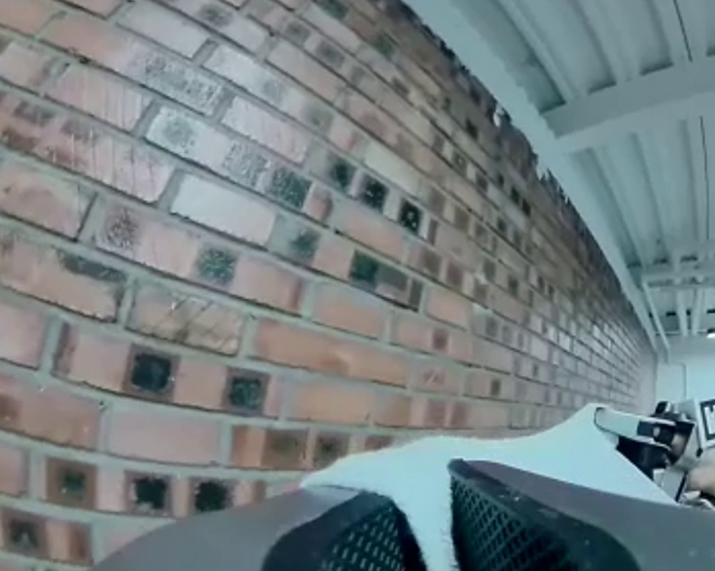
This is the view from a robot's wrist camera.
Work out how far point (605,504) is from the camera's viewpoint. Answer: 2 inches.
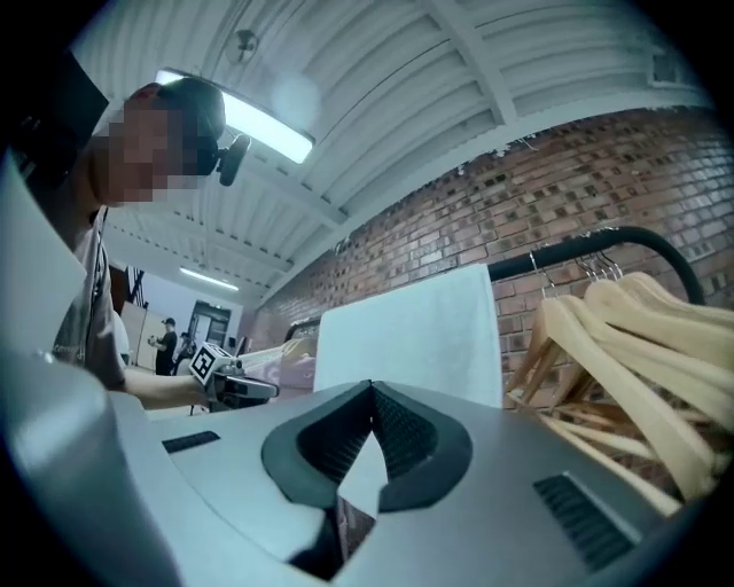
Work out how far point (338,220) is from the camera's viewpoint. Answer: 68 inches.
